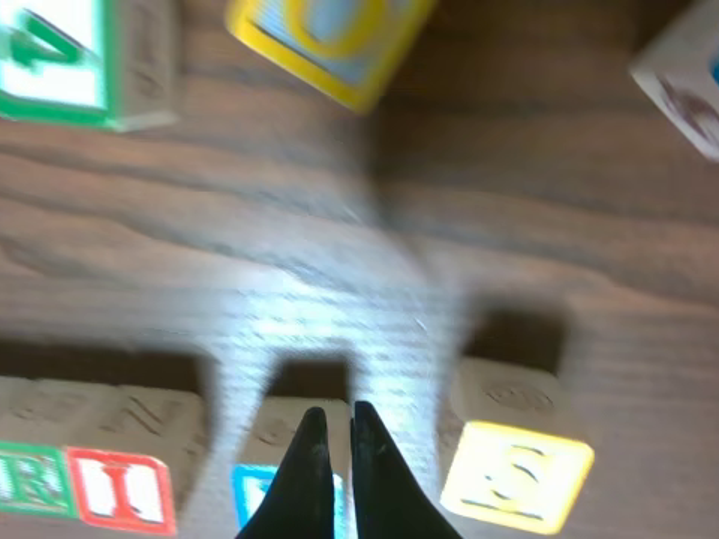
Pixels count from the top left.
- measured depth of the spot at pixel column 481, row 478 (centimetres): 12.4
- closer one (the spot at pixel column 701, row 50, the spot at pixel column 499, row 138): spot at pixel column 701, row 50
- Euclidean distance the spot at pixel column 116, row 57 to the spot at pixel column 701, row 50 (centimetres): 11.2
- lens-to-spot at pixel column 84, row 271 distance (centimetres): 14.4
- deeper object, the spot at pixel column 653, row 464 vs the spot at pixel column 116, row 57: spot at pixel column 653, row 464
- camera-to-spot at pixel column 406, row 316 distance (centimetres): 14.2
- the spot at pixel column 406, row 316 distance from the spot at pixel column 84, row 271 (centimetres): 9.9
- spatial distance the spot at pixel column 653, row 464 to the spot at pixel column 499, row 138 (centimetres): 11.3
